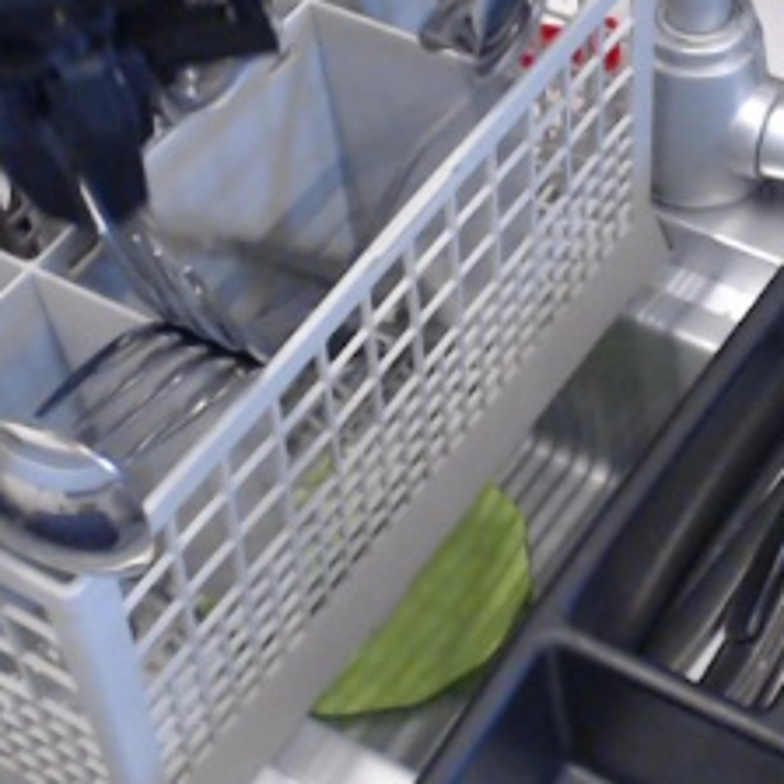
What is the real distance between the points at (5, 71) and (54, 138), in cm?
3.1
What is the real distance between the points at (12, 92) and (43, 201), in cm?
3.3
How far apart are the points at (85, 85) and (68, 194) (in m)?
0.045
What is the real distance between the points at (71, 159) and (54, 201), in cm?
1.7
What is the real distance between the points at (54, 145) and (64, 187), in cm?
1.0
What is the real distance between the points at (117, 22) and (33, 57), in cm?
2.0
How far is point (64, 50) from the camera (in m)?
0.447
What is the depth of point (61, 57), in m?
0.446
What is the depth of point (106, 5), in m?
0.444
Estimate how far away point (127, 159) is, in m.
0.463
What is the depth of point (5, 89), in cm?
44.6
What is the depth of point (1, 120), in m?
0.450
